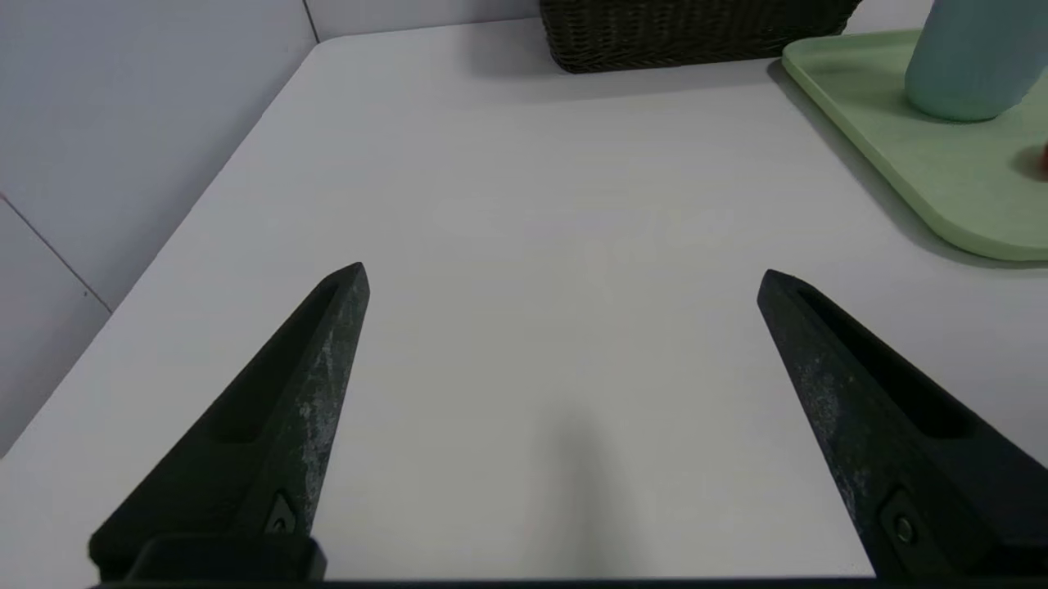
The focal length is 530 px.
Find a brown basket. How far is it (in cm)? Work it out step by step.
Pixel: (606, 33)
Edge pixels: (547, 36), (814, 36)
Size in the image = 814 - 547 = 267 px
True size ~ 21.4 cm
Depth = focal length * true size / size in the image = 530 * 21.4 / 267 = 42.5 cm
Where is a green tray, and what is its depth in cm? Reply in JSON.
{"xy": [959, 166], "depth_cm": 29.5}
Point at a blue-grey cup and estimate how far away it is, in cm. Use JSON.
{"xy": [980, 54], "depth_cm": 30.2}
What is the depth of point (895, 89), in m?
0.364
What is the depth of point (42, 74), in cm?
26.6
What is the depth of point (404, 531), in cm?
18.3
